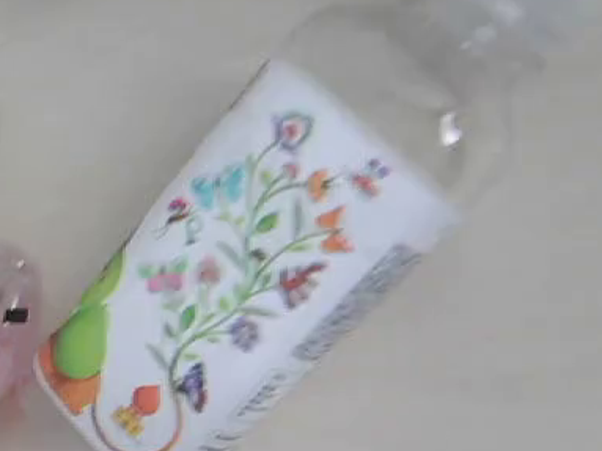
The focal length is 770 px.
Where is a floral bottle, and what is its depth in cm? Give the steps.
Location: (343, 164)
Edges: (211, 133), (395, 283)
Span in pixels = sqrt((395 - 211)**2 + (283 - 133)**2) = 237 px
Actual span ~ 6.0 cm
Depth = focal length * actual span / span in pixels = 770 * 6.0 / 237 = 19.5 cm
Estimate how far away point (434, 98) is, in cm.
18.8
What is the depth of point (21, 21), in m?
0.279
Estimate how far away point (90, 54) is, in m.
0.269
